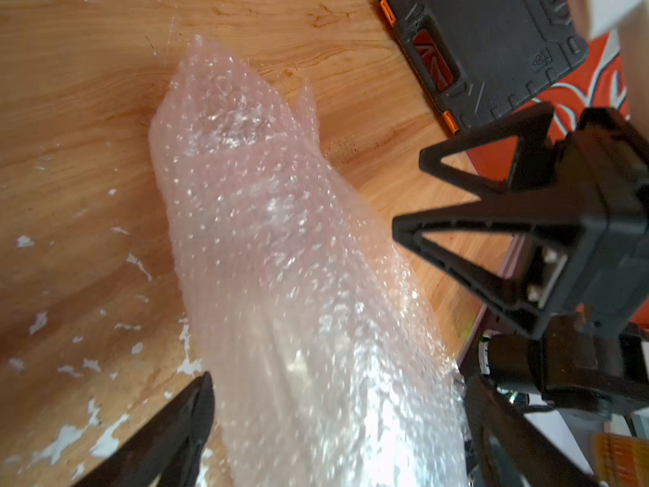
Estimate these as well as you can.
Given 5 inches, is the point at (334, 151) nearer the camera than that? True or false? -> false
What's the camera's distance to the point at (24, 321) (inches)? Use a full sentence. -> Measured from the camera, the point at (24, 321) is 6.3 inches away.
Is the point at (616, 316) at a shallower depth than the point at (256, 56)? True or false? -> true
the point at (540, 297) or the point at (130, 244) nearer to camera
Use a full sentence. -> When the point at (540, 297) and the point at (130, 244) are compared by distance to the camera, the closer is the point at (540, 297).
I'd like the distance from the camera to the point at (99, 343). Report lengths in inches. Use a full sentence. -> From the lens, the point at (99, 343) is about 6.8 inches away.
